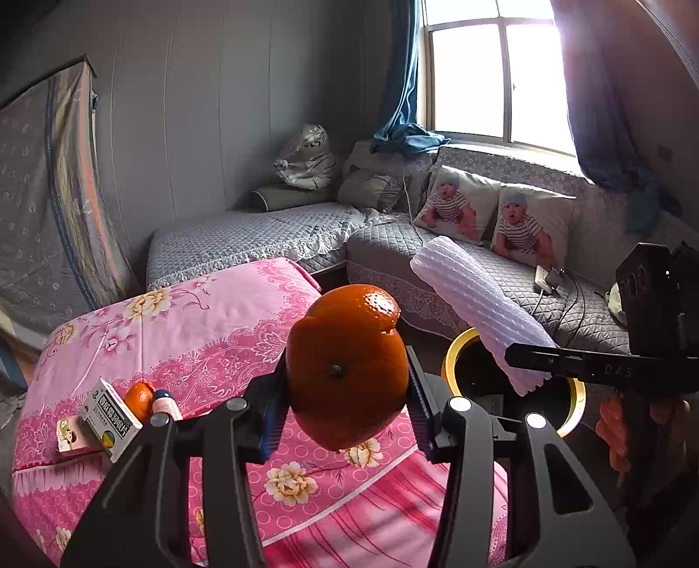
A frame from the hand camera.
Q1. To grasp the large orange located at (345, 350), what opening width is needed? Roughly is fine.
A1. 4 cm

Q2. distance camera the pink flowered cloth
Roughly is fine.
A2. 18 cm

